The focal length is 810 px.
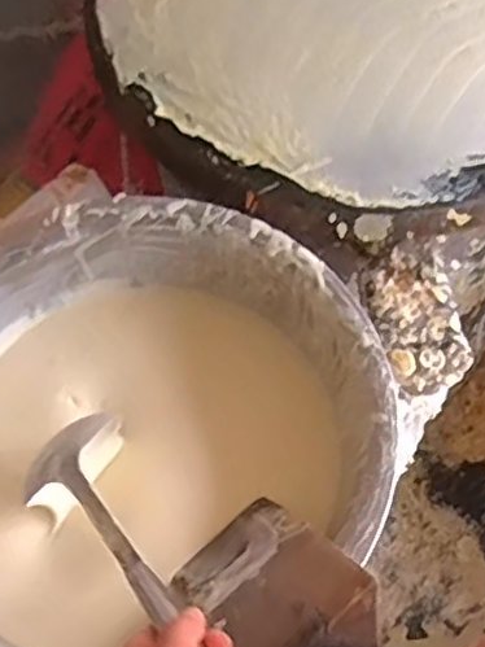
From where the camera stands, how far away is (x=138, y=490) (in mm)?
759

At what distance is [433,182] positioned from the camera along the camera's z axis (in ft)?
2.725

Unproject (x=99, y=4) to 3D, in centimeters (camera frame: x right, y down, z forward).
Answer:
(-15.5, -34.9, 97.3)

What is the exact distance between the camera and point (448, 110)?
86.7 centimetres

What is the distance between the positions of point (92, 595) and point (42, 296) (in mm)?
312

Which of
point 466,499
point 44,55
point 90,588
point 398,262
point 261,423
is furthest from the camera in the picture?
point 44,55

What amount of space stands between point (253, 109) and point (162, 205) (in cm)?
15.8

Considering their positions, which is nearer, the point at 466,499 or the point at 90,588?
the point at 90,588

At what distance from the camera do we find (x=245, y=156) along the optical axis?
85.0 cm

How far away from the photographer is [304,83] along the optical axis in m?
0.889

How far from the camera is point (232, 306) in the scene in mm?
847

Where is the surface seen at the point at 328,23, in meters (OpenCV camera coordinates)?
(0.096, -0.320, 0.924)

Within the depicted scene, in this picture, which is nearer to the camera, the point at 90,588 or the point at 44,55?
the point at 90,588

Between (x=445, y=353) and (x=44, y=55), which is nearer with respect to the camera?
(x=445, y=353)

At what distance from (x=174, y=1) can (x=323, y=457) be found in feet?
1.758

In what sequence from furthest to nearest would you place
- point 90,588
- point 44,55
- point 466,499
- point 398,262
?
point 44,55 > point 466,499 > point 398,262 > point 90,588

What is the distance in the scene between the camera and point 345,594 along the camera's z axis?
1.896ft

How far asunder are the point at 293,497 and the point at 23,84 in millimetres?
1333

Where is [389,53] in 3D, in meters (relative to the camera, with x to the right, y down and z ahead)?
(0.159, -0.283, 0.896)

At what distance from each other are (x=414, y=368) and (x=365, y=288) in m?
0.112

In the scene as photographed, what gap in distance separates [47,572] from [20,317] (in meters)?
0.268

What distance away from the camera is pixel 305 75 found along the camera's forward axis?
89.5 cm

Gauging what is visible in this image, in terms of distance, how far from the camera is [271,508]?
0.712m
